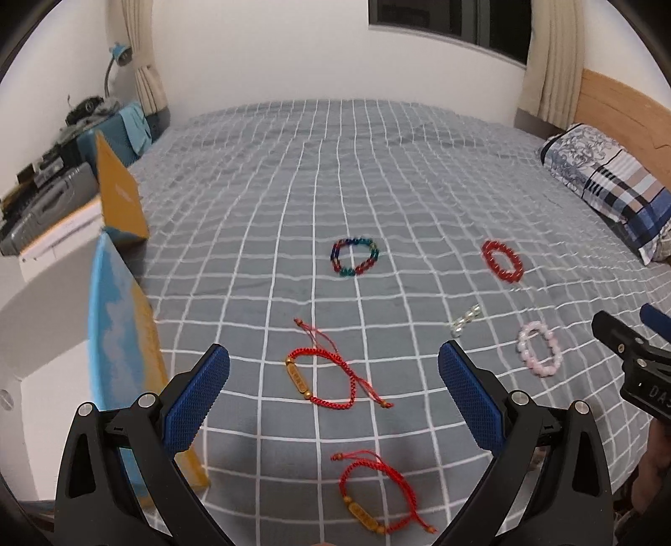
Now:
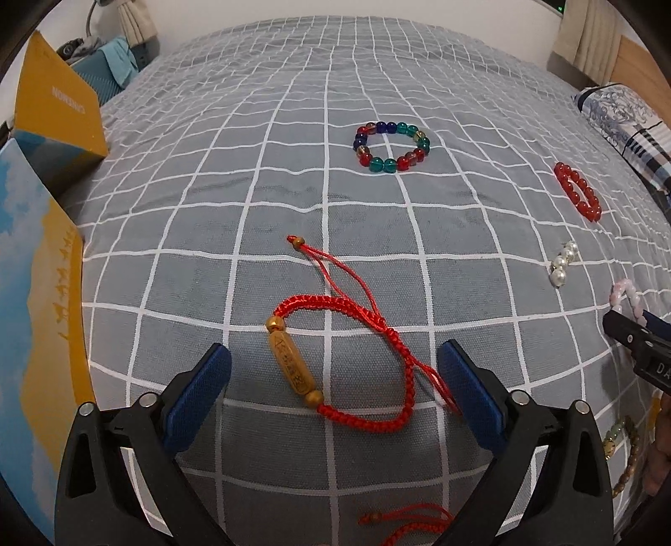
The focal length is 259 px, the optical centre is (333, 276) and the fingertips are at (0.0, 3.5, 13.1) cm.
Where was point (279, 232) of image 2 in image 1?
[289, 315]
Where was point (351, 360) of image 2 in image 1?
[325, 377]
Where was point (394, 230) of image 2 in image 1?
[349, 314]
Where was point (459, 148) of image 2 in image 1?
[400, 251]
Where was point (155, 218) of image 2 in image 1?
[212, 302]
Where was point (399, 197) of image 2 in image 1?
[354, 293]
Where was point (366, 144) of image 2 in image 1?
[338, 256]
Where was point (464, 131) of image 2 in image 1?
[410, 232]
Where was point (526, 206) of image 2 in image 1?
[442, 287]
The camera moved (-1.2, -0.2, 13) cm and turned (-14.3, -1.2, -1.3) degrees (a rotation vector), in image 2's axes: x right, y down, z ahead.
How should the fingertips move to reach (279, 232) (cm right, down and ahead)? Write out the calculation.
Same point in image 1: (289, 315)
Lens distortion: too large to triangulate
Depth by eye ≈ 13.7 cm
Right of the camera ≈ -3.0 cm
Down from the camera ≈ -2.4 cm
Offset = (right, down, depth) − fingertips = (-3.0, -2.4, 13.7) − (0.0, 3.5, 13.1) = (-3.0, -5.9, 0.6) cm
Would the fingertips close on that exact spot? no
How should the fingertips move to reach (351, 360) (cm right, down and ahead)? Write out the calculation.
Same point in image 1: (325, 377)
Lens distortion: too large to triangulate
Depth by eye ≈ 10.7 cm
Right of the camera = (x − centre x) × depth ÷ focal length = (351 − 333) × 10.7 ÷ 259 = 0.7 cm
Down from the camera = (y − centre y) × depth ÷ focal length = (360 − 276) × 10.7 ÷ 259 = 3.5 cm
Offset = (right, down, depth) − fingertips = (0.7, 3.5, 10.7) − (0.0, 3.5, 13.1) = (0.7, 0.0, -2.4) cm
Would the fingertips close on that exact spot? yes
